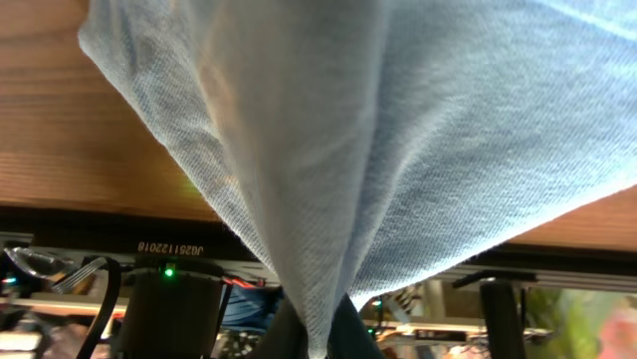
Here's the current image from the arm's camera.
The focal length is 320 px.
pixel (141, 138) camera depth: 14.1 cm
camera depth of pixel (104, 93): 11.6 cm
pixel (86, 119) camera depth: 13.2 cm
